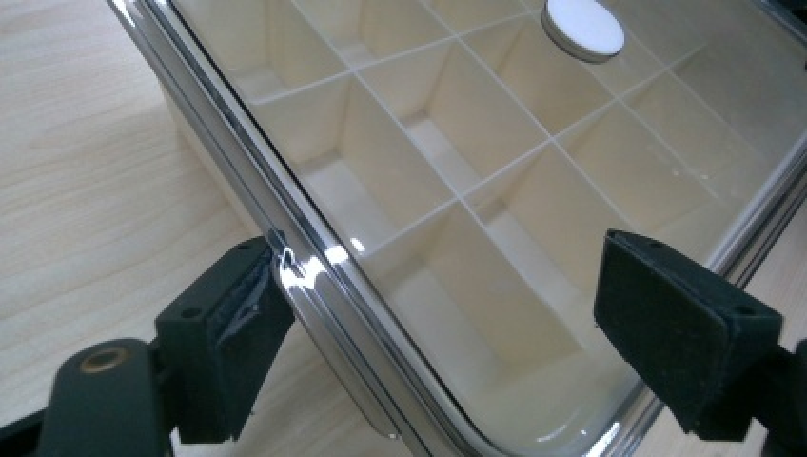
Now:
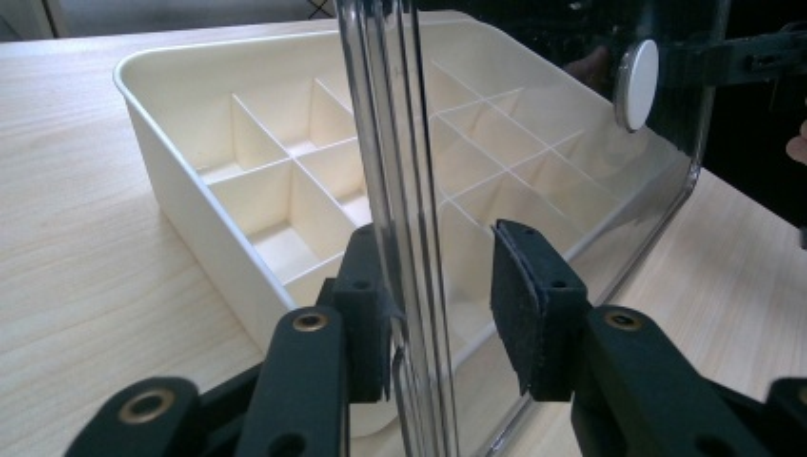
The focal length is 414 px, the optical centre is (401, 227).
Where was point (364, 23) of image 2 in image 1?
moved
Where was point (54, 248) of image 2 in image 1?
[50, 179]
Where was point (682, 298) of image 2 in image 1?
[784, 261]
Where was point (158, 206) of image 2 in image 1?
[176, 124]
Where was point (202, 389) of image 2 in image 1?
hidden
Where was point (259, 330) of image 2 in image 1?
hidden
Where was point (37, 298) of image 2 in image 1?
[36, 246]
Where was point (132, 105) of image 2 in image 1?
out of view
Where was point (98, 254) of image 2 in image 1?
[106, 188]
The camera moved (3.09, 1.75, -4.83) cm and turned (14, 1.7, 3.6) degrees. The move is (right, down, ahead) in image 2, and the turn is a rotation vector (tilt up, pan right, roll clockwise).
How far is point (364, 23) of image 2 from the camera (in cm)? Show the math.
Match in image 1: it moved, so can't triangulate
Depth ≈ 6.2 cm
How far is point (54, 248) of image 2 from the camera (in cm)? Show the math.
Match in image 1: (50, 179)
Lens distortion: small
Without the rotation = (50, 179) rotated by (-14, -1.7, -3.6) degrees = (26, 304)
Disparity in y = 304 - 248 = 56 px
Pixels from centre = 304 - 227 = 77 px
Depth = (focal length * move down - pixels from centre * move ahead) / disparity = (414 * 1.75 - 77 * (-4.83)) / 56 = (724.5 - (-371.91)) / 56 = 1096.41 / 56 = 19.6 cm
